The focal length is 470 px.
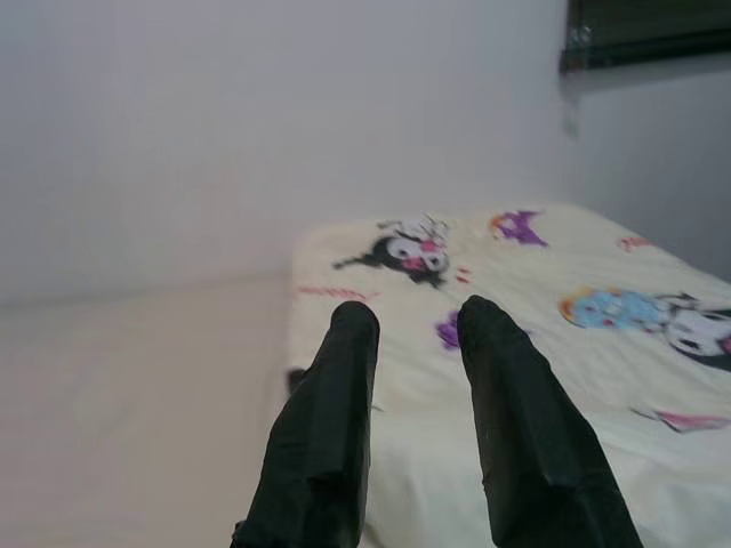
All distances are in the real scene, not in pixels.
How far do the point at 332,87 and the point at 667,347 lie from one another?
0.678 metres

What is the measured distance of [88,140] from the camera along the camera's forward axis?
0.859 metres

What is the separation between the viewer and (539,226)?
2.908ft

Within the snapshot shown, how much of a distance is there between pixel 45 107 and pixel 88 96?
0.267ft

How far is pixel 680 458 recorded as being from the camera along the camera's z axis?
0.336 m

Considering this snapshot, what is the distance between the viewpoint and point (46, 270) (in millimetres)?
935

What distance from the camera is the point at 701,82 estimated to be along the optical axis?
912mm

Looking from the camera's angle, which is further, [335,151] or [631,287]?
[335,151]

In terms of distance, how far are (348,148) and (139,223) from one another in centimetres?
43.7

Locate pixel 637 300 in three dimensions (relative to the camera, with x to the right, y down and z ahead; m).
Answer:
(0.372, 0.039, 0.638)

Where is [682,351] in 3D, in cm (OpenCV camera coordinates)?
(36.3, 9.0, 53.3)

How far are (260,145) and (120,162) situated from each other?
26.6cm

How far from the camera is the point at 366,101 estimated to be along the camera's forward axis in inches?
34.37

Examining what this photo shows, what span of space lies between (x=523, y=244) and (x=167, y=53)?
28.62 inches

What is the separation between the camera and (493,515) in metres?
0.076

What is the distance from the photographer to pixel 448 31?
0.843 meters

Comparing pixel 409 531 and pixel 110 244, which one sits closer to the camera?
pixel 409 531

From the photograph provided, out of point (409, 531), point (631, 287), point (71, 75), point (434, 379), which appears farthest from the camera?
point (71, 75)

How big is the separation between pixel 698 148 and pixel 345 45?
0.754m

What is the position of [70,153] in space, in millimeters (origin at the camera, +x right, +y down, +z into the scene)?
(-555, -222, 863)

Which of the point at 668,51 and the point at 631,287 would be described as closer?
the point at 631,287

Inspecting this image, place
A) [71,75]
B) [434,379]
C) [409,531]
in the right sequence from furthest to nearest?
[71,75] → [434,379] → [409,531]

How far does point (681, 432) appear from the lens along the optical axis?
1.150 ft
